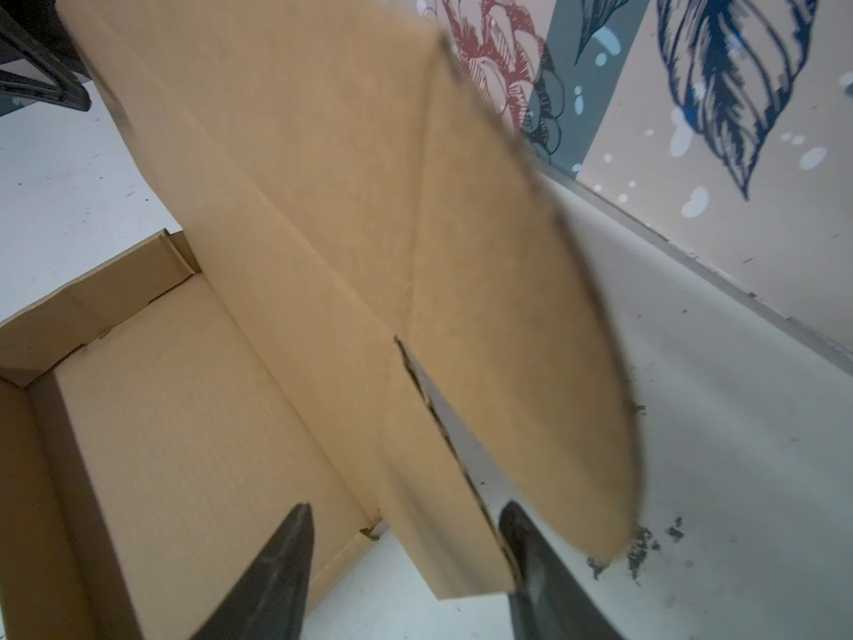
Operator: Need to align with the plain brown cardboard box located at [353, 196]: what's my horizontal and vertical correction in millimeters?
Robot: Left: 8 mm; up: 77 mm.
